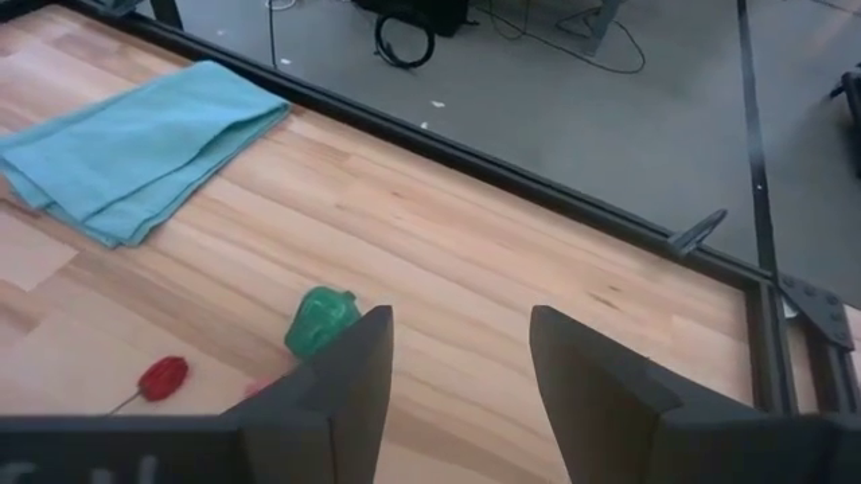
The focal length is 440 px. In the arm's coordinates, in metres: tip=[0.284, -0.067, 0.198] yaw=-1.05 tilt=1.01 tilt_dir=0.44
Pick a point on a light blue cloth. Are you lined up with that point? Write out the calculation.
Light blue cloth: at (109, 166)
Going straight down, the gripper lands at: (402, 473)
Error right in the picture ≈ -0.270 m
Error up in the picture ≈ 0.233 m
Picture right, in the arm's axes = (cos(yaw), sin(yaw)) = (cos(-1.05), sin(-1.05)) = (0.498, -0.867)
Picture up, in the arm's axes = (-sin(yaw), cos(yaw)) = (0.867, 0.498)
Move = error right × picture right + error up × picture up = -0.270 × (0.498, -0.867) + 0.233 × (0.867, 0.498) = (0.068, 0.350) m
Target = tip + move = (0.284, -0.067) + (0.068, 0.350) = (0.352, 0.283) m
Length of the move = √(0.068² + 0.350²) = 0.357 m
Lined up (within 0.02 m)? 0.357 ≥ 0.02, so no
